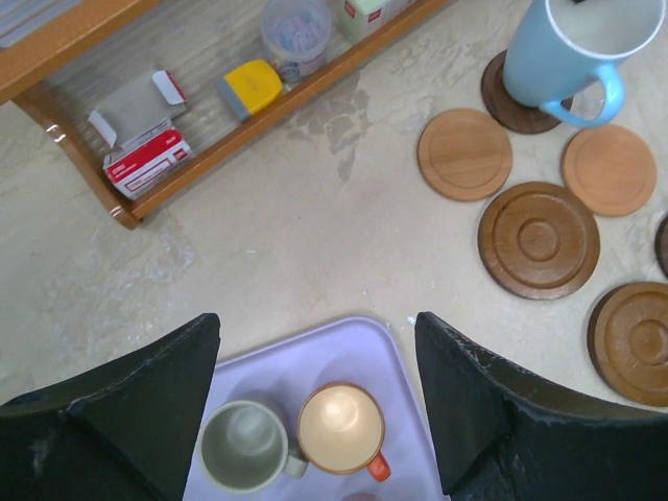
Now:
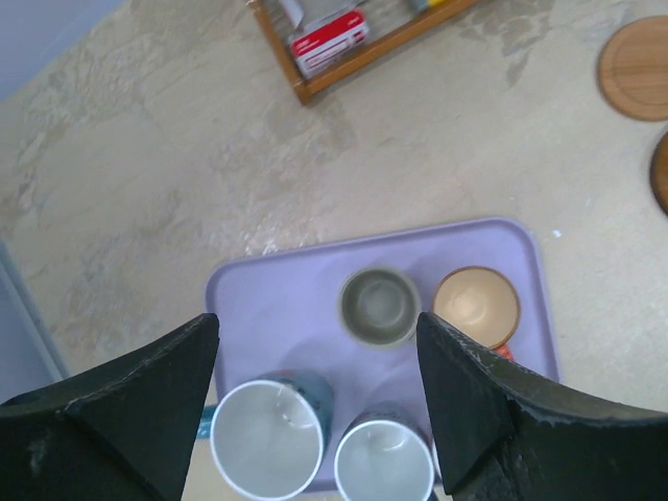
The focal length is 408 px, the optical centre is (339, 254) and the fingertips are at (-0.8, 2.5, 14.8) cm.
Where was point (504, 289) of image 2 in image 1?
[367, 401]
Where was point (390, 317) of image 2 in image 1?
[265, 441]
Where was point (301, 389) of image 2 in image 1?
out of view
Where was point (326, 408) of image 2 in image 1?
out of view
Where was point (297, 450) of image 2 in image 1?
out of view
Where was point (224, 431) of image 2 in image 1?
out of view
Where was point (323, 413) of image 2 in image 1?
out of view
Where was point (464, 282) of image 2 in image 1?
[329, 398]
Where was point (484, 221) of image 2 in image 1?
[343, 322]
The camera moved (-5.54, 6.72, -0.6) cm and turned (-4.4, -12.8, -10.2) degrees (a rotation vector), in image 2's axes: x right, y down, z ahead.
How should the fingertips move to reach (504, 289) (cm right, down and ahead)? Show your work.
Match in image 1: (367, 401)
Lens distortion: small
Without the rotation = (367, 401) rotated by (4.4, 12.8, 10.2) degrees = (435, 382)
Shift in y = 382 - 289 = 93 px
Pixels from centre = 382 - 254 = 128 px
Depth = (focal length × move down - pixels from centre × move ahead) / shift = (408 × 6.72 - 128 × (-0.6)) / 93 = (2741.76 - (-76.8)) / 93 = 2818.56 / 93 = 30.3 cm
Right of the camera ≈ 12.4 cm
Down from the camera ≈ 2.7 cm
From the fingertips = (right, down, depth) - fingertips = (12.4, 2.7, 30.3) - (-0.8, 2.5, 14.8) = (13.2, 0.2, 15.5) cm
Between the fingers? no
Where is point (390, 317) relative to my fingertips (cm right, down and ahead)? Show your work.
Match in image 1: (265, 441)
Lens distortion: small
Without the rotation = (265, 441) rotated by (4.4, 12.8, 10.2) degrees = (330, 393)
Shift in y = 393 - 317 = 76 px
Pixels from centre = 393 - 254 = 139 px
Depth = (focal length × move down - pixels from centre × move ahead) / shift = (408 × 6.72 - 139 × (-0.6)) / 76 = (2741.76 - (-83.4)) / 76 = 2825.16 / 76 = 37.2 cm
Right of the camera = (x - centre x) × depth / focal length = (390 - 339) × 37.2 / 408 = 4.7 cm
Down from the camera = (y - centre y) × depth / focal length = (317 - 254) × 37.2 / 408 = 5.7 cm
From the fingertips = (right, down, depth) - fingertips = (4.7, 5.7, 37.2) - (-0.8, 2.5, 14.8) = (5.5, 3.2, 22.4) cm
Between the fingers? no
